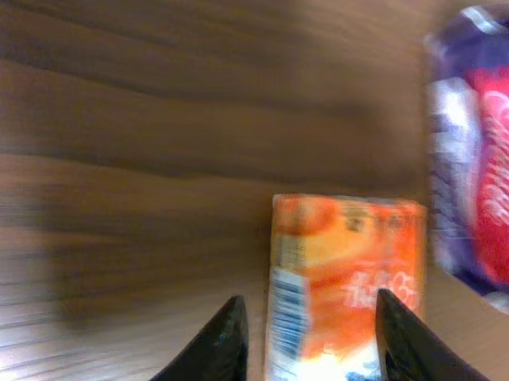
[request] If this photo were cropped to just its left half, would most of the packet at pixel 346,238 survive the crop?
A. yes
B. no
[reply] B
[request] Which border of the frame, right or left, lies nearest the packet at pixel 346,238?
A. left
B. right
[reply] B
